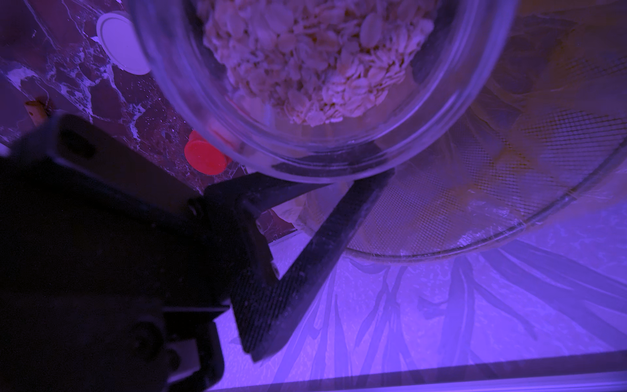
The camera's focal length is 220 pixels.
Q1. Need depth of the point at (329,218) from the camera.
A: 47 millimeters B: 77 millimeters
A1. B: 77 millimeters

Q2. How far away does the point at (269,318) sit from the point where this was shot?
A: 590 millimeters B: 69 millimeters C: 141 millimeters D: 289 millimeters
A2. B: 69 millimeters

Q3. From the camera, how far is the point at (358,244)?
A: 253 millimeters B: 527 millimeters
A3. A: 253 millimeters

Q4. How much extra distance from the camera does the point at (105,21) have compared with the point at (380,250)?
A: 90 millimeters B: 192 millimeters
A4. A: 90 millimeters

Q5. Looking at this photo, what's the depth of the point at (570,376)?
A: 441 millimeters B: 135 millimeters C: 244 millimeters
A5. C: 244 millimeters

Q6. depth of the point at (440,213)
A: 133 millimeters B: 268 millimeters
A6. B: 268 millimeters

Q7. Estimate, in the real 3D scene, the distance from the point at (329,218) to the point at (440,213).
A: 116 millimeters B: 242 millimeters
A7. B: 242 millimeters

